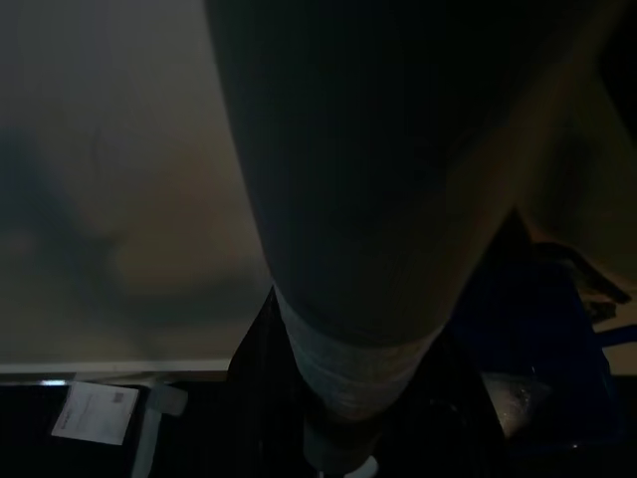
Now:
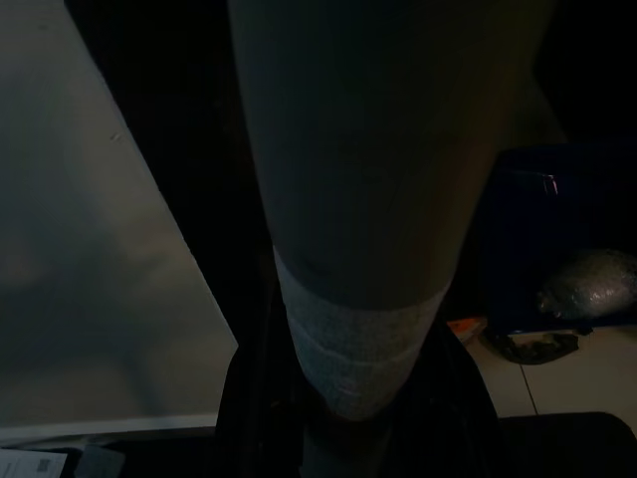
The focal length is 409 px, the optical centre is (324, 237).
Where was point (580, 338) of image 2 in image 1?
[618, 306]
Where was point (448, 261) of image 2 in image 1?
on the gripper
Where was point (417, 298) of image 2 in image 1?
on the gripper
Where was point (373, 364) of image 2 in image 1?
on the gripper
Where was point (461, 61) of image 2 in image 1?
on the gripper
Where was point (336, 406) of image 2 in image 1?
on the gripper
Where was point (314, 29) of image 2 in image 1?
on the gripper
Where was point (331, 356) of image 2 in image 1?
on the gripper
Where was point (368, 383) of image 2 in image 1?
on the gripper
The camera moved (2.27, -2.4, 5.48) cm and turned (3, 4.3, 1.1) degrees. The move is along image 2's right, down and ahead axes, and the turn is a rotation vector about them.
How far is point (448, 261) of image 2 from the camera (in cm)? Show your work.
In image 1: it moves with the camera, so can't triangulate
Depth ≈ 5.3 cm
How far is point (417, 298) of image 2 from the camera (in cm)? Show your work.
In image 1: it moves with the camera, so can't triangulate
Depth ≈ 5.3 cm
